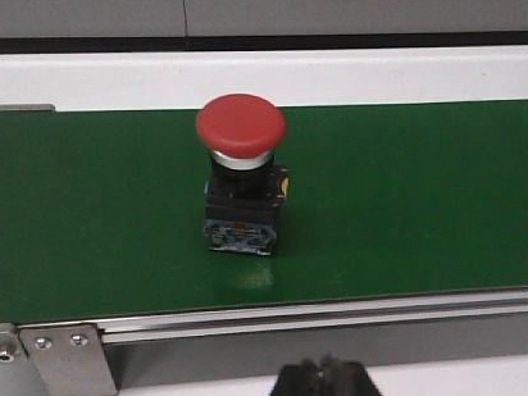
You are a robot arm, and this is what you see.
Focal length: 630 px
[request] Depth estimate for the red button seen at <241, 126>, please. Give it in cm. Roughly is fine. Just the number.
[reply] 26
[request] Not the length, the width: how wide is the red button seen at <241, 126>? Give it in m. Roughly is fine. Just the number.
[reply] 0.04
